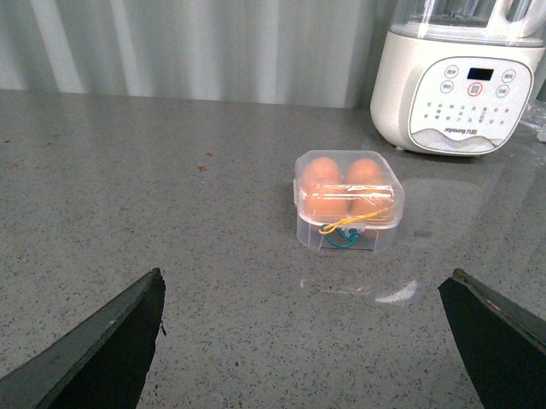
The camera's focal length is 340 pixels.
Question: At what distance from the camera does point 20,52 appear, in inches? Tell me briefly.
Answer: 28.0 inches from the camera.

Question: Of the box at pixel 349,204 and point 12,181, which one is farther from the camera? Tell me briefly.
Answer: The farther one is point 12,181.

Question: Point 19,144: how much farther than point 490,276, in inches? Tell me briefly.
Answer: Looks like 7.7 inches.

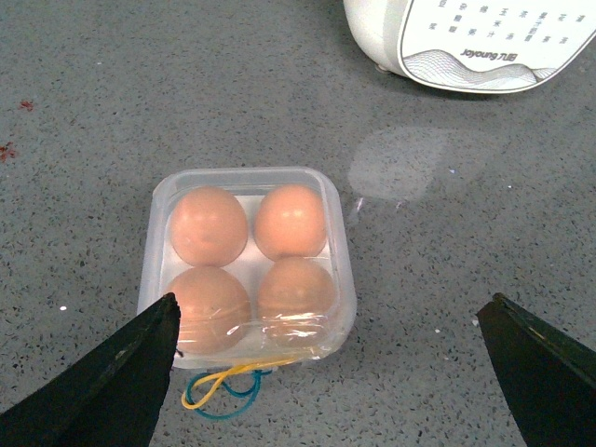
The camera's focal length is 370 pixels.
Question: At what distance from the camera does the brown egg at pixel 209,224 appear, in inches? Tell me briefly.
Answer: 7.1 inches from the camera.

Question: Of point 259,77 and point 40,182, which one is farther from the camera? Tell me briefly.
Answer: The farther one is point 259,77.

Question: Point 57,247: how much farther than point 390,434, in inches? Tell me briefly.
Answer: Looks like 1.3 inches.

